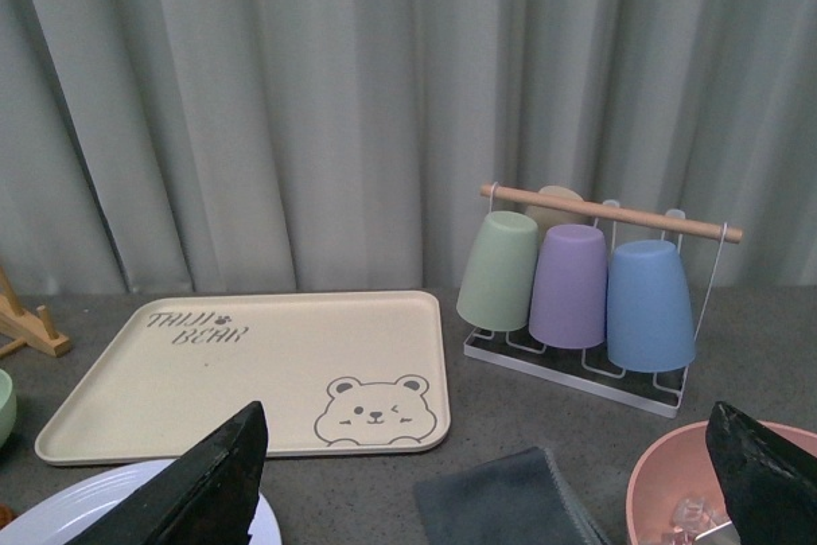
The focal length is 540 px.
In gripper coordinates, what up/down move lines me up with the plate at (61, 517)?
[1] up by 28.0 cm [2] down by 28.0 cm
2
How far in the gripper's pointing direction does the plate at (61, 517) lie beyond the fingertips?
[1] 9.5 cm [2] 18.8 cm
2
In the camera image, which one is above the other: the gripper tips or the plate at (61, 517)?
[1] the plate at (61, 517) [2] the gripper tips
2
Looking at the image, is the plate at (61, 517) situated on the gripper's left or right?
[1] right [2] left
2
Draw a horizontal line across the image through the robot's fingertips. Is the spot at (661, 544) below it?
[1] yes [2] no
1
